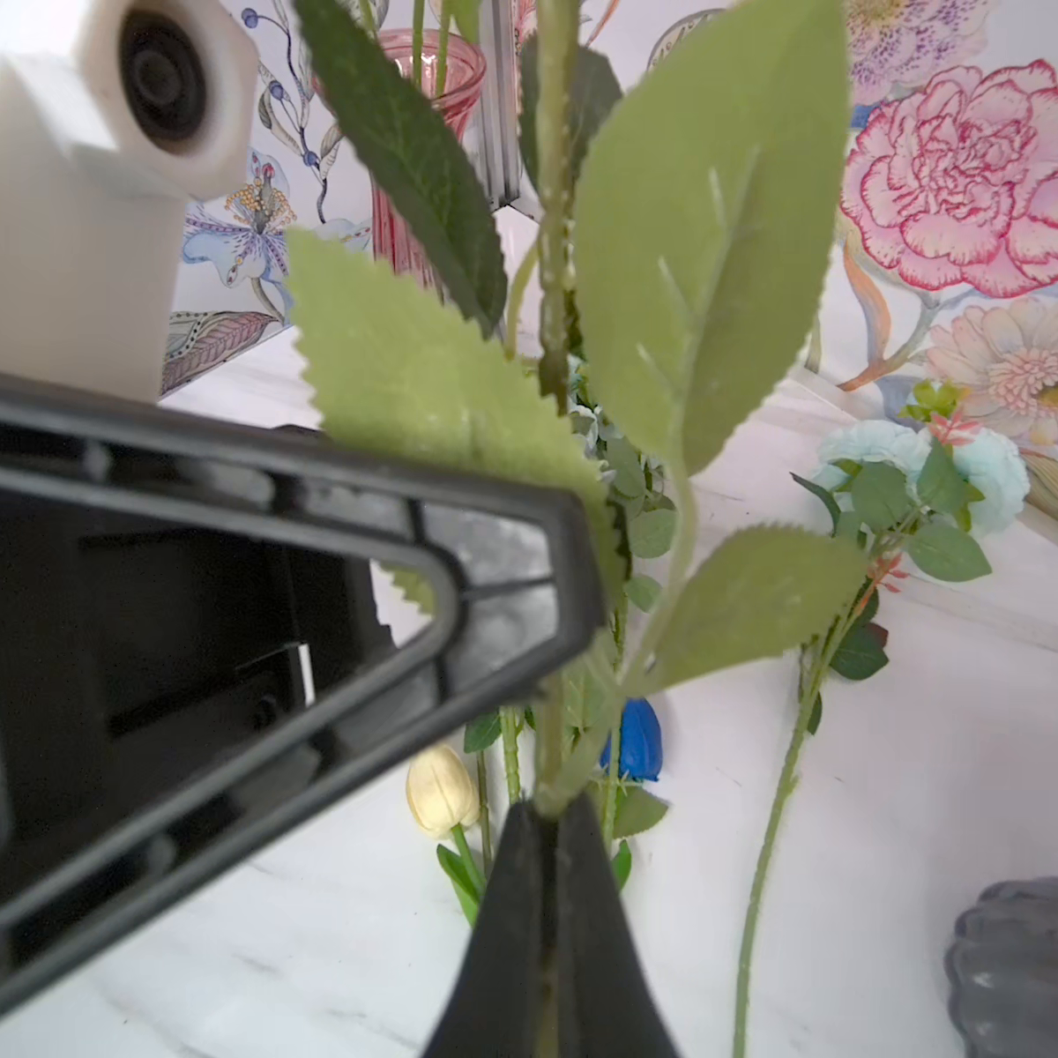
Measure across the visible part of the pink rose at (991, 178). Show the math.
Real size ≈ 13.2 cm
Edge pixels: (947, 70), (1036, 288)
Size in pixels = √((1036 − 947)² + (288 − 70)²) = 235 px
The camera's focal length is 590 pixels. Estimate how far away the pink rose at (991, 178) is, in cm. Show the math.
Depth = focal length × real size / size in pixels = 590 × 13.2 / 235 = 33.1 cm
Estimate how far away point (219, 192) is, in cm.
10.9
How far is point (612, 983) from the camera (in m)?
0.063
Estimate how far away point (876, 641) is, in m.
0.357
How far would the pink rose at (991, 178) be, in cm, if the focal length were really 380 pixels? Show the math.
Depth = focal length × real size / size in pixels = 380 × 13.2 / 235 = 21.3 cm
